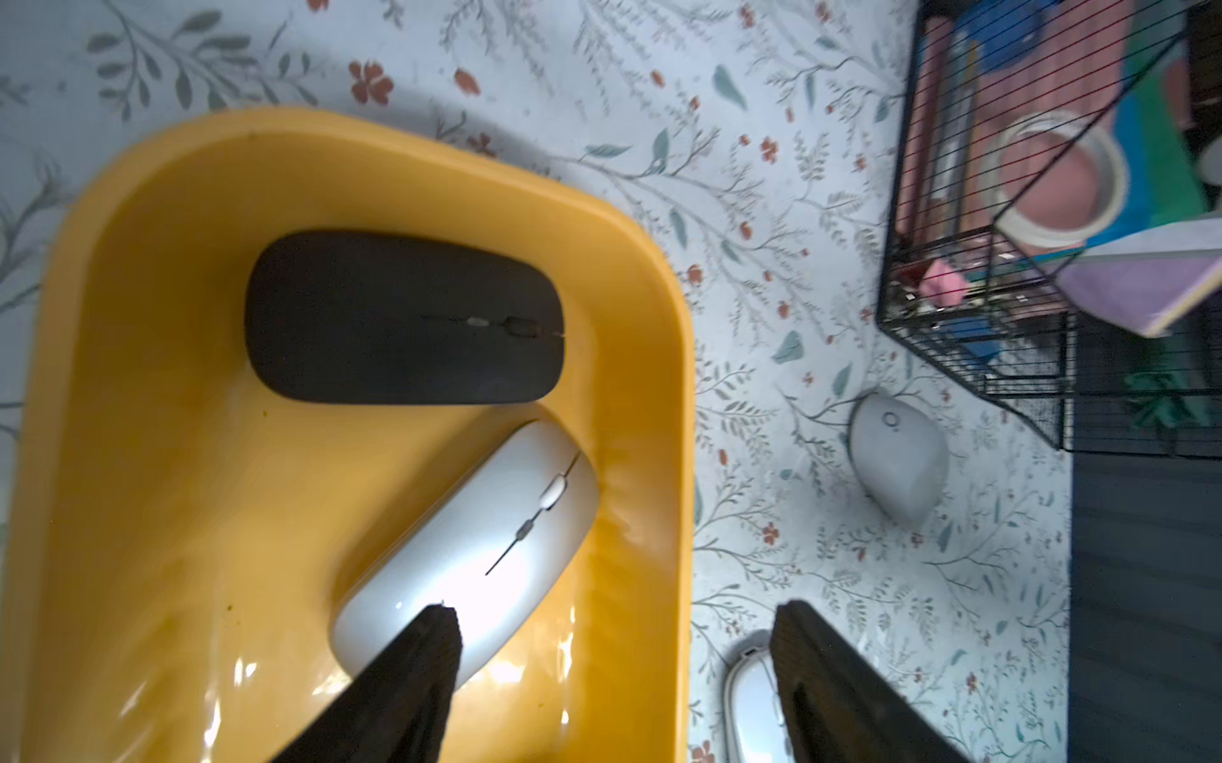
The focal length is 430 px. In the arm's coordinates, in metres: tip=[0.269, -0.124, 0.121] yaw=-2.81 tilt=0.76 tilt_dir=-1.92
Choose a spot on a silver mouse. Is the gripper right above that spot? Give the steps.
Silver mouse: at (476, 547)
Going straight down, the gripper lands at: (507, 543)
Offset right in the image ≈ -0.011 m
Offset up in the image ≈ 0.001 m
Image right, in the arm's axes = (cos(yaw), sin(yaw)) = (cos(-2.81), sin(-2.81)) = (-0.946, -0.326)
Image up, in the arm's axes = (-sin(yaw), cos(yaw)) = (0.326, -0.946)
Move = offset right × image right + offset up × image up = -0.011 × (-0.946, -0.326) + 0.001 × (0.326, -0.946) = (0.011, 0.003) m
Target = tip + move = (0.269, -0.124) + (0.011, 0.003) = (0.280, -0.121) m
Length of the move = √(0.011² + 0.003²) = 0.011 m
Lined up (within 0.02 m)? 0.011 < 0.02, so yes
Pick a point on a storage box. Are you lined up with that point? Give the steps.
Storage box: at (132, 461)
Going straight down, the gripper lands at: (507, 543)
Offset right in the image ≈ -0.097 m
Offset up in the image ≈ 0.034 m
Image right, in the arm's axes = (cos(yaw), sin(yaw)) = (cos(-2.81), sin(-2.81)) = (-0.946, -0.326)
Image up, in the arm's axes = (-sin(yaw), cos(yaw)) = (0.326, -0.946)
Move = offset right × image right + offset up × image up = -0.097 × (-0.946, -0.326) + 0.034 × (0.326, -0.946) = (0.103, -0.001) m
Target = tip + move = (0.269, -0.124) + (0.103, -0.001) = (0.372, -0.125) m
Length of the move = √(0.103² + (-0.001)²) = 0.103 m
Lined up (within 0.02 m)? 0.103 ≥ 0.02, so no
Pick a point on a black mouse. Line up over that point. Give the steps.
Black mouse: at (395, 317)
Going straight down, the gripper lands at: (507, 543)
Offset right in the image ≈ -0.040 m
Offset up in the image ≈ 0.076 m
Image right, in the arm's axes = (cos(yaw), sin(yaw)) = (cos(-2.81), sin(-2.81)) = (-0.946, -0.326)
Image up, in the arm's axes = (-sin(yaw), cos(yaw)) = (0.326, -0.946)
Move = offset right × image right + offset up × image up = -0.040 × (-0.946, -0.326) + 0.076 × (0.326, -0.946) = (0.063, -0.059) m
Target = tip + move = (0.269, -0.124) + (0.063, -0.059) = (0.332, -0.183) m
Length of the move = √(0.063² + (-0.059)²) = 0.086 m
Already lined up (within 0.02 m)? 0.086 ≥ 0.02, so no
